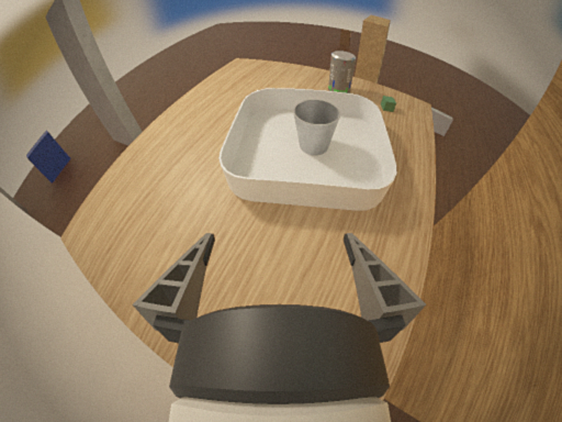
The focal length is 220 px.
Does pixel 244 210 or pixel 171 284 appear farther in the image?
pixel 244 210

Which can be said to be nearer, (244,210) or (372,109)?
(244,210)

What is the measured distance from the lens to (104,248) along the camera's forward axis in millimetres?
348

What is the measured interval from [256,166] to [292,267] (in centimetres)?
21.0

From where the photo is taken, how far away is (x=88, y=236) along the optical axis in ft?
1.192

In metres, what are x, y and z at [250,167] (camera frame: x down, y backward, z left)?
(-0.085, -0.423, 0.059)

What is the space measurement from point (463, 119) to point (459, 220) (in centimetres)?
199.8

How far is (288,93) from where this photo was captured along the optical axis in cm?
47.6

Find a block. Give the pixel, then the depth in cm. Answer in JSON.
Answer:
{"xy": [388, 103], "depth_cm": 49.6}

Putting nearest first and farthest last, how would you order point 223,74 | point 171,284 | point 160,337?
1. point 171,284
2. point 160,337
3. point 223,74

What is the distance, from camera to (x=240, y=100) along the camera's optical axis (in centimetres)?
55.8

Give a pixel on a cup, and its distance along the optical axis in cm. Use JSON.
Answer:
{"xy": [315, 134], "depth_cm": 37.2}

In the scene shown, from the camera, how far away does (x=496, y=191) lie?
514mm

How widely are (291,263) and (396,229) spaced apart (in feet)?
0.635

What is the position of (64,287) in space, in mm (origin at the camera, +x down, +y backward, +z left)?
(120, -208, 341)

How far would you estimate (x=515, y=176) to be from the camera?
16.27 inches

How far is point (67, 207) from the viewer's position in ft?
4.546

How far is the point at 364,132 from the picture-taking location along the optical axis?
46.6cm

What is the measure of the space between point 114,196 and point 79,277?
8.19 inches

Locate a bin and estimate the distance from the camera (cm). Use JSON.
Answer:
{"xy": [282, 157], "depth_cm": 43.2}

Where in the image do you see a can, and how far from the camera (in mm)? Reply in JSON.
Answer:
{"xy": [341, 71], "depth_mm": 482}
